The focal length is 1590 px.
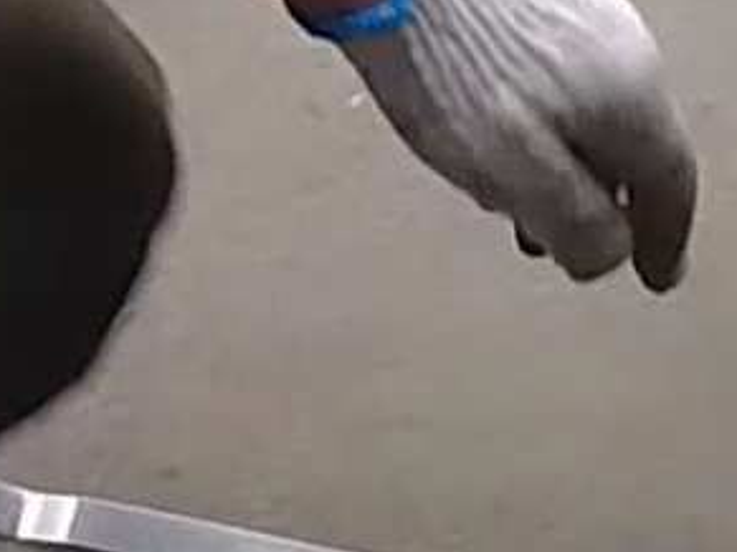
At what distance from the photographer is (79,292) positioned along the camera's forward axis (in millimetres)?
513

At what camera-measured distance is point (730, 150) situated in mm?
798

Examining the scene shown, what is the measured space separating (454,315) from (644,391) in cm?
9.9

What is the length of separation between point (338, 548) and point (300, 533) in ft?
0.062

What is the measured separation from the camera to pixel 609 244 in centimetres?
48.5

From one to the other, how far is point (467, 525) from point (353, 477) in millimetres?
57

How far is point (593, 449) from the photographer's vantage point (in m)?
0.741

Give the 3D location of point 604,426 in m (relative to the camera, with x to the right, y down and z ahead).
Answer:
(0.111, 0.071, 0.746)

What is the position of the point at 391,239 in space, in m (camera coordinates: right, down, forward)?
(0.011, -0.018, 0.785)

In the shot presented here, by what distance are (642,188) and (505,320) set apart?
28.4 centimetres

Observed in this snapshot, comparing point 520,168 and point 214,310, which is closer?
point 520,168

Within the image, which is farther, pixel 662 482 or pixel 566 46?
pixel 662 482

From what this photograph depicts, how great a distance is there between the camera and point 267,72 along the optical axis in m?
0.796

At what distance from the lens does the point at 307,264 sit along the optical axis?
778 mm

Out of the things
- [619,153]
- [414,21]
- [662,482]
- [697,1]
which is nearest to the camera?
[414,21]

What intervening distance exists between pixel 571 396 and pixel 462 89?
0.346 m

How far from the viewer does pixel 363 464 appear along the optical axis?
73.8 centimetres

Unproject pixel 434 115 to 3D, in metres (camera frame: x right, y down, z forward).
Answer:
(0.018, -0.044, 0.440)

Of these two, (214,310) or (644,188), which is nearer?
(644,188)

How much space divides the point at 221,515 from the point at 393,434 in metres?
0.088

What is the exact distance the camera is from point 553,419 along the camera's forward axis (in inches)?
29.47

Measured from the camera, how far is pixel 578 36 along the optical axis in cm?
44.6

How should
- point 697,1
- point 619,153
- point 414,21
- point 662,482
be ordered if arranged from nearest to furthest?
point 414,21 < point 619,153 < point 662,482 < point 697,1
